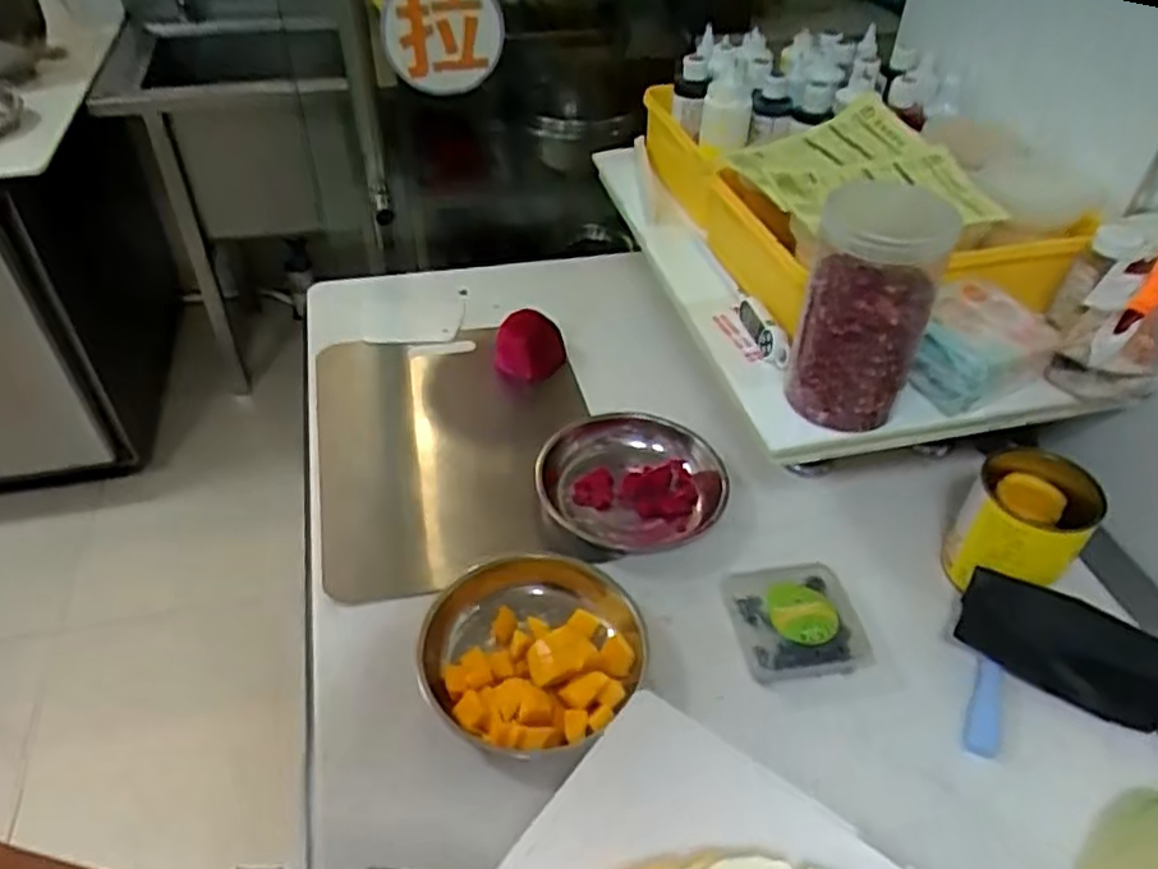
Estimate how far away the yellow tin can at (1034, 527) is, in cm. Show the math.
Opposite edges: (954, 516), (1105, 516)
Real size ≈ 13.5 cm
Size in the image = 1105 - 954 = 151 px
Focal length ≈ 820 px
Distance = focal length × real size / size in the image = 820 × 13.5 / 151 = 73.3 cm
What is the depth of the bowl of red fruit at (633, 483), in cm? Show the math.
Opposite edges: (534, 483), (729, 483)
Real size ≈ 19.6 cm
Size in the image = 729 - 534 = 195 px
Distance = focal length × real size / size in the image = 820 × 19.6 / 195 = 82.4 cm
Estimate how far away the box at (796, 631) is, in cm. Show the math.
Opposite edges: (734, 631), (855, 612)
Real size ≈ 10.7 cm
Size in the image = √((855 - 734)² + (631 - 612)²) = 122 px
Distance = focal length × real size / size in the image = 820 × 10.7 / 122 = 71.9 cm
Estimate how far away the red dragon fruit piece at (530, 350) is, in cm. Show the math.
Opposite edges: (530, 308), (530, 382)
Real size ≈ 8.8 cm
Size in the image = 382 - 308 = 74 px
Distance = focal length × real size / size in the image = 820 × 8.8 / 74 = 97.5 cm
